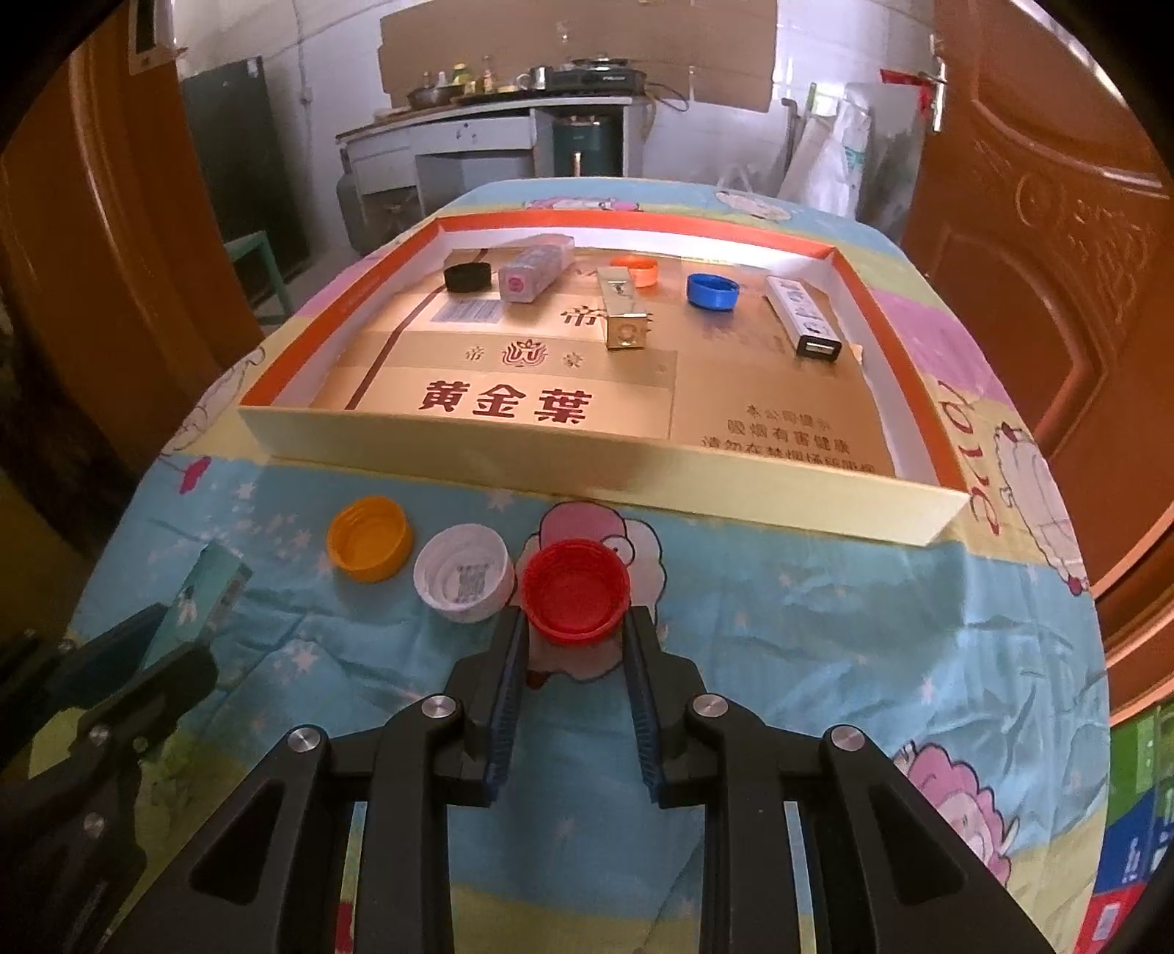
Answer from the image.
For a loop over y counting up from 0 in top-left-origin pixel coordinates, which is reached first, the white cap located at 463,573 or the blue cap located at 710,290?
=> the blue cap
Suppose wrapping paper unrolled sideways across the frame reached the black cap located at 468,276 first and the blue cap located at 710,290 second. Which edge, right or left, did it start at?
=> left
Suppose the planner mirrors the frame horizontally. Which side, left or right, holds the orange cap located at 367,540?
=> right
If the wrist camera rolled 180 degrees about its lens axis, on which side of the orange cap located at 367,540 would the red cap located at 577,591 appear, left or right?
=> left
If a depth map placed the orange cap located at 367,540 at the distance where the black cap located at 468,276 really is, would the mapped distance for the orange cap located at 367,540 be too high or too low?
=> too high
